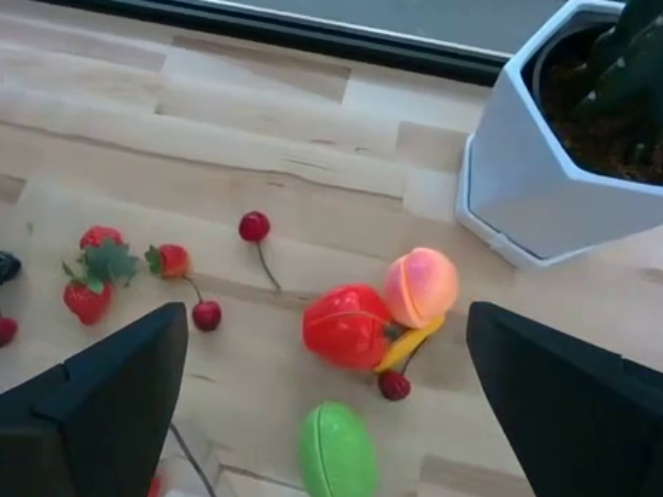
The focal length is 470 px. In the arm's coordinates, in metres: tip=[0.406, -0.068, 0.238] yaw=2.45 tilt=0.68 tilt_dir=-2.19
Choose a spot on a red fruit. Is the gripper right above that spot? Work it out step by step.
Red fruit: pixel (345, 328)
Where the gripper would land: (329, 370)
Error right in the picture ≈ 0.009 m
Error up in the picture ≈ 0.025 m
Picture right, in the arm's axes = (cos(yaw), sin(yaw)) = (cos(2.45), sin(2.45)) = (-0.770, 0.638)
Picture up, in the arm's axes = (-sin(yaw), cos(yaw)) = (-0.638, -0.770)
Move = error right × picture right + error up × picture up = 0.009 × (-0.770, 0.638) + 0.025 × (-0.638, -0.770) = (-0.023, -0.014) m
New position = tip + move = (0.406, -0.068) + (-0.023, -0.014) = (0.383, -0.082) m
Distance to move = √((-0.023)² + (-0.014)²) = 0.027 m
Lined up (within 0.02 m)? 0.027 ≥ 0.02, so no
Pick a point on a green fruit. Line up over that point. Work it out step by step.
Green fruit: pixel (337, 452)
Where the gripper would land: (329, 370)
Error right in the picture ≈ 0.003 m
Error up in the picture ≈ -0.051 m
Picture right, in the arm's axes = (cos(yaw), sin(yaw)) = (cos(2.45), sin(2.45)) = (-0.770, 0.638)
Picture up, in the arm's axes = (-sin(yaw), cos(yaw)) = (-0.638, -0.770)
Move = error right × picture right + error up × picture up = 0.003 × (-0.770, 0.638) + (-0.051) × (-0.638, -0.770) = (0.030, 0.041) m
New position = tip + move = (0.406, -0.068) + (0.030, 0.041) = (0.436, -0.027) m
Distance to move = √(0.030² + 0.041²) = 0.051 m
Lined up to begin with (within 0.02 m)? 0.051 ≥ 0.02, so no
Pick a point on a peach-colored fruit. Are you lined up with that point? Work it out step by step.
Peach-colored fruit: pixel (420, 286)
Where the gripper would land: (329, 370)
Error right in the picture ≈ 0.063 m
Error up in the picture ≈ 0.054 m
Picture right, in the arm's axes = (cos(yaw), sin(yaw)) = (cos(2.45), sin(2.45)) = (-0.770, 0.638)
Picture up, in the arm's axes = (-sin(yaw), cos(yaw)) = (-0.638, -0.770)
Move = error right × picture right + error up × picture up = 0.063 × (-0.770, 0.638) + 0.054 × (-0.638, -0.770) = (-0.083, -0.001) m
New position = tip + move = (0.406, -0.068) + (-0.083, -0.001) = (0.323, -0.069) m
Distance to move = √((-0.083)² + (-0.001)²) = 0.083 m
Lined up (within 0.02 m)? 0.083 ≥ 0.02, so no
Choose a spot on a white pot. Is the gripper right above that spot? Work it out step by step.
White pot: pixel (527, 175)
Where the gripper would land: (329, 370)
Error right in the picture ≈ 0.118 m
Error up in the picture ≈ 0.105 m
Picture right, in the arm's axes = (cos(yaw), sin(yaw)) = (cos(2.45), sin(2.45)) = (-0.770, 0.638)
Picture up, in the arm's axes = (-sin(yaw), cos(yaw)) = (-0.638, -0.770)
Move = error right × picture right + error up × picture up = 0.118 × (-0.770, 0.638) + 0.105 × (-0.638, -0.770) = (-0.158, -0.006) m
New position = tip + move = (0.406, -0.068) + (-0.158, -0.006) = (0.248, -0.074) m
Distance to move = √((-0.158)² + (-0.006)²) = 0.158 m
Lined up (within 0.02 m)? 0.158 ≥ 0.02, so no
